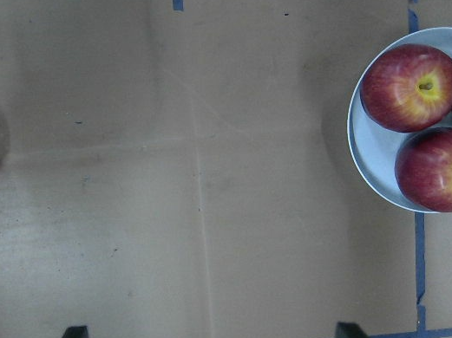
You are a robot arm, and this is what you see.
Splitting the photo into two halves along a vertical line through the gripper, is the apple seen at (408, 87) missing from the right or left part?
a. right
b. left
b.
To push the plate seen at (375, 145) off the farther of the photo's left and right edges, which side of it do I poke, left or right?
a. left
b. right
b.
